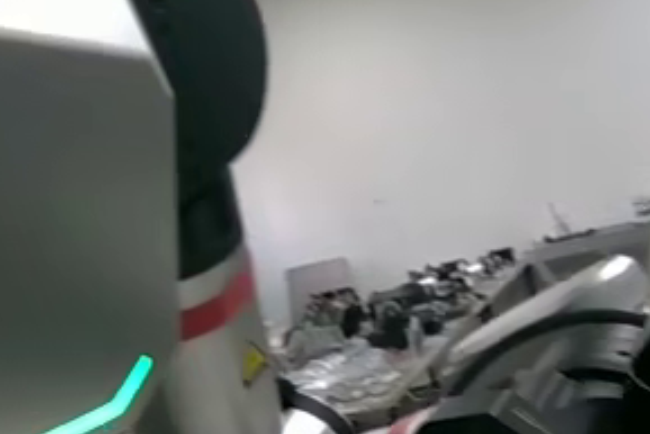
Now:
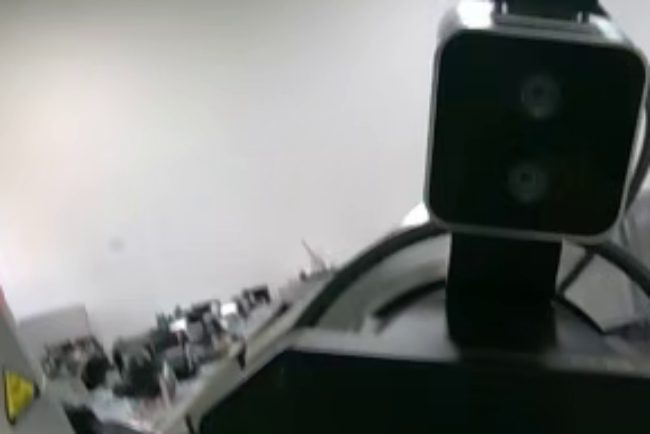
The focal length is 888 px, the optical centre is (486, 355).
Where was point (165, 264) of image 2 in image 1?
[420, 222]
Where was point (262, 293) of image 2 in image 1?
[506, 254]
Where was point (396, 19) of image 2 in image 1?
out of view
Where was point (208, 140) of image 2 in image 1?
[466, 104]
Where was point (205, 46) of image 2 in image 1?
[469, 12]
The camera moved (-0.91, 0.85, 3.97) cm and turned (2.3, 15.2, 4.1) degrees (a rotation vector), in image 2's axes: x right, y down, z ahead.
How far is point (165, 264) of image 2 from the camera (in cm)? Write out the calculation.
Same point in image 1: (420, 222)
Lens distortion: small
Corrected for the turn = (420, 222) rotated by (-2.3, -15.2, -4.1) degrees = (165, 266)
Disparity in y = 266 - 264 = 2 px, too small to triangulate
Estimated depth ≈ 492.2 cm
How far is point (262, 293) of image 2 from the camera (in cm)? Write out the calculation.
Same point in image 1: (506, 254)
Lens distortion: small
Corrected for the turn = (506, 254) rotated by (-2.3, -15.2, -4.1) degrees = (260, 295)
Disparity in x = 260 - 262 = -2 px, too small to triangulate
Estimated depth ≈ 473.4 cm
